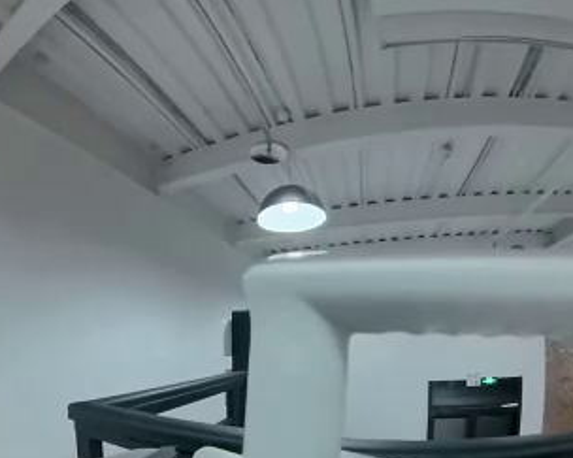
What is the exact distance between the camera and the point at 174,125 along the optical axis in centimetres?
252.3

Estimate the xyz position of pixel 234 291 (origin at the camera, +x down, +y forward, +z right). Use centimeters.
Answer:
(96.8, 440.2, -81.7)

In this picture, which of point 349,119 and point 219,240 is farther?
point 219,240

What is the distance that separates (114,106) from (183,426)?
2.62m

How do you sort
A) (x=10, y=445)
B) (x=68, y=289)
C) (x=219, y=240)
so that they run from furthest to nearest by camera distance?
(x=219, y=240), (x=68, y=289), (x=10, y=445)

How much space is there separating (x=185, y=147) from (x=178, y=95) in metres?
0.70

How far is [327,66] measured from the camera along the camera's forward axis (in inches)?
84.49

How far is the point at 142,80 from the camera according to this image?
2.02 meters

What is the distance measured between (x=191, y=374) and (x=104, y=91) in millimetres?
3036

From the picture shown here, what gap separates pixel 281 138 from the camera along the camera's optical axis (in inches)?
103.62

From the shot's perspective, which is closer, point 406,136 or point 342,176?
point 406,136

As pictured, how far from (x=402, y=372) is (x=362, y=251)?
98.89 inches

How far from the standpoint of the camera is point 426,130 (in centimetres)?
232.1

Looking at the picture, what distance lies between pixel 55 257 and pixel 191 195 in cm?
204.3

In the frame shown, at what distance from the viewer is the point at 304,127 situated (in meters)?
2.61

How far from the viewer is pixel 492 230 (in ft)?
17.37

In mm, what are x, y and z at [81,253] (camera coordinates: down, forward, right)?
(114, 1906, -1581)

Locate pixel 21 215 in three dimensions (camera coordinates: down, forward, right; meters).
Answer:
(-0.203, 1.473, -1.729)

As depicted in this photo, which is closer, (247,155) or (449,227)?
(247,155)

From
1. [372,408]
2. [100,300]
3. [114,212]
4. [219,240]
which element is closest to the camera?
[100,300]

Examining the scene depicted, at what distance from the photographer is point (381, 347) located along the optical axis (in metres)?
5.16

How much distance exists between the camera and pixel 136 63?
190.3cm

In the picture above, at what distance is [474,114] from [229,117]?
2053mm
